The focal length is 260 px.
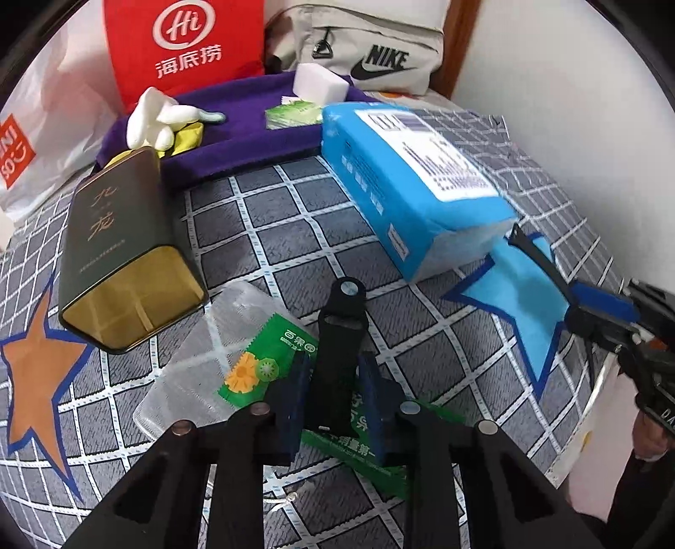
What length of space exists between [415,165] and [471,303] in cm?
10.1

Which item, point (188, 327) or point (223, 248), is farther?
point (223, 248)

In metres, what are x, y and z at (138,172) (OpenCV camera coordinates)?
(-0.123, -0.076, 0.116)

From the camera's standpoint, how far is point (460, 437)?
0.065 metres

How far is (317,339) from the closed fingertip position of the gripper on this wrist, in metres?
0.018

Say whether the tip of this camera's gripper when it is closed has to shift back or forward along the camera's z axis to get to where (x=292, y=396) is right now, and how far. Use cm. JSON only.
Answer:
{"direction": "back", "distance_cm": 4.5}

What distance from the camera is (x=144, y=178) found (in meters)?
0.114

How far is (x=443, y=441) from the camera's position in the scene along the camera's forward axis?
2.37 inches

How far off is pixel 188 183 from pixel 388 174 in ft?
0.543

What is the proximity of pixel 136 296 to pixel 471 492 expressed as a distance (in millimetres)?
158

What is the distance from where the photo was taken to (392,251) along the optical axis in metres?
0.171

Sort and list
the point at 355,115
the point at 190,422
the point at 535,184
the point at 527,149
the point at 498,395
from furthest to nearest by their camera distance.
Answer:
the point at 527,149 → the point at 535,184 → the point at 355,115 → the point at 498,395 → the point at 190,422

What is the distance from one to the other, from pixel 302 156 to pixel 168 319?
0.604ft

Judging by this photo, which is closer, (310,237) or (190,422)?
(190,422)

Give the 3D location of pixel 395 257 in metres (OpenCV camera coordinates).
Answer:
(0.041, -0.024, 0.170)

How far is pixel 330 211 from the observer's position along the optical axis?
19.3 cm

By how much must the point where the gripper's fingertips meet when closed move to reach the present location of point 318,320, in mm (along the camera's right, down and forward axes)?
(-8, -20, 9)

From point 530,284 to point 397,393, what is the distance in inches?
7.10

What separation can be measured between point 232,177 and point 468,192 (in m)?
0.189

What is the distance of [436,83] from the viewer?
1.647ft

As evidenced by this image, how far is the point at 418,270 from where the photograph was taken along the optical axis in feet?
0.492

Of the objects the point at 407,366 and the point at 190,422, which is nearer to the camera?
the point at 190,422

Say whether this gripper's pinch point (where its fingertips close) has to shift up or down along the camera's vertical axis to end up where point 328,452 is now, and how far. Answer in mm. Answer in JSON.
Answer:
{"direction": "down", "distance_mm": 46}

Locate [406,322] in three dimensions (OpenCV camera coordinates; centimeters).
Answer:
(4.5, 1.8, 15.3)

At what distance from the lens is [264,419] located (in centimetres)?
7.1

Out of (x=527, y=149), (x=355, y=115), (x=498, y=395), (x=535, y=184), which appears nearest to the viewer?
(x=498, y=395)

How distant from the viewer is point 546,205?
10.02 inches
